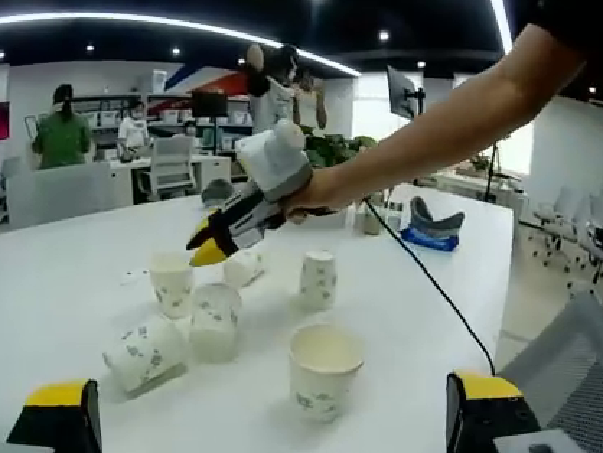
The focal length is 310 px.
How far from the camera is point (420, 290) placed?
569mm

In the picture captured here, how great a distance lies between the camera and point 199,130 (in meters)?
4.82

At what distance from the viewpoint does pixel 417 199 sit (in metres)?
0.88

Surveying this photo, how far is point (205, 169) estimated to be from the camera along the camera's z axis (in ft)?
9.86

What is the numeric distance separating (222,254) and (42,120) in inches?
93.96

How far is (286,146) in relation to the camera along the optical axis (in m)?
0.32

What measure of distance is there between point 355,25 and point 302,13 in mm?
859

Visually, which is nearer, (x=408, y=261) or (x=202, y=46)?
(x=408, y=261)

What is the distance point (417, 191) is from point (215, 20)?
3955 mm

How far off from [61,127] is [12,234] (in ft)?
5.05

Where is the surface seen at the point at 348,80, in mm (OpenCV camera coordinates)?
(1055, -3123, 5947)

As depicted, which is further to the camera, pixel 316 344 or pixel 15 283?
pixel 15 283

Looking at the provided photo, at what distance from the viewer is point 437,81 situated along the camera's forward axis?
197.47 inches

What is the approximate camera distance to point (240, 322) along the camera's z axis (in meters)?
0.43

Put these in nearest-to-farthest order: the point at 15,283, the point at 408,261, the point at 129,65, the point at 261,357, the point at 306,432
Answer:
1. the point at 306,432
2. the point at 261,357
3. the point at 15,283
4. the point at 408,261
5. the point at 129,65

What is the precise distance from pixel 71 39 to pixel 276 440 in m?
5.63

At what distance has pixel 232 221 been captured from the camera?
0.37m

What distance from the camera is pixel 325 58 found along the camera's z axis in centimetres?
522.5

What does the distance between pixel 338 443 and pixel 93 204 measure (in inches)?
44.69

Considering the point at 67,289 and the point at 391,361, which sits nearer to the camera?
the point at 391,361

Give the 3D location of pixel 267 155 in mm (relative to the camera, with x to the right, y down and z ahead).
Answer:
(-36, -77, 322)

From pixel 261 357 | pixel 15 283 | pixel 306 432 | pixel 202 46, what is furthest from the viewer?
pixel 202 46

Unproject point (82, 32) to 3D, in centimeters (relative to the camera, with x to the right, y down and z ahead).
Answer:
(-327.3, -311.9, 309.0)
